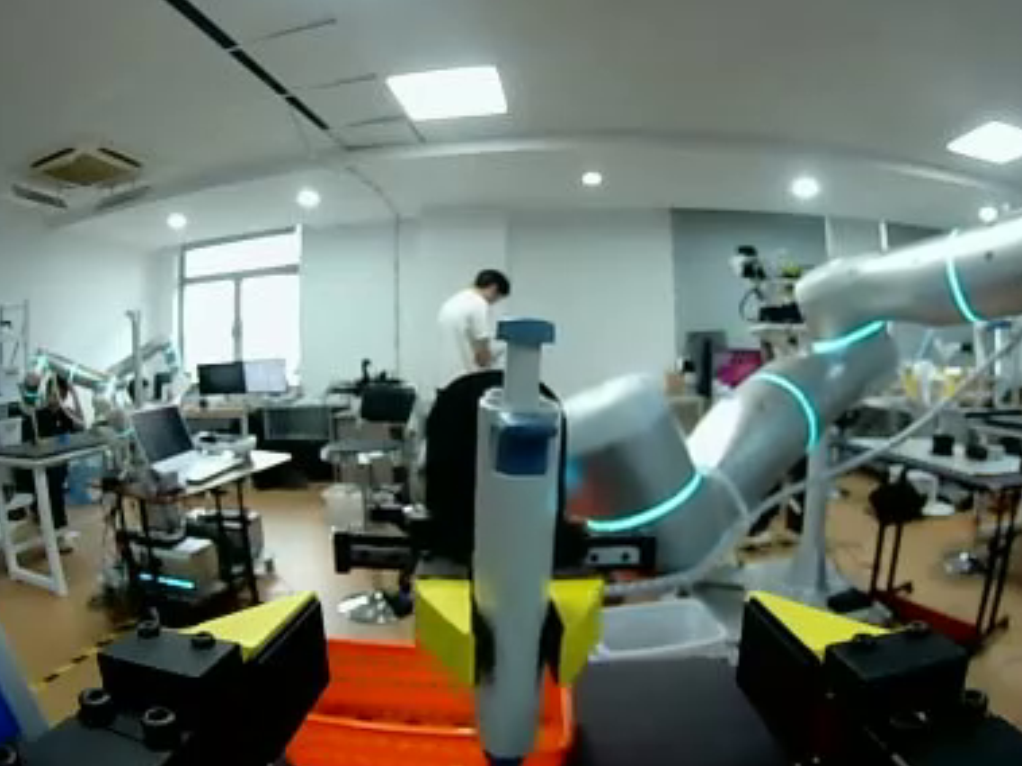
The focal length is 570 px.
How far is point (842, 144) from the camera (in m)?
3.450
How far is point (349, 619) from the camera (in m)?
2.386
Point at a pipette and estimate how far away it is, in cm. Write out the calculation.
Position in the image: (516, 529)
Edges: (474, 567), (552, 570)
Span in pixels = √((552 − 474)² + (570 − 567)²) = 78 px
Actual span ≈ 2.3 cm
Distance = focal length × actual span ÷ span in pixels = 570 × 2.3 ÷ 78 = 16.8 cm
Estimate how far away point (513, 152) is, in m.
3.764
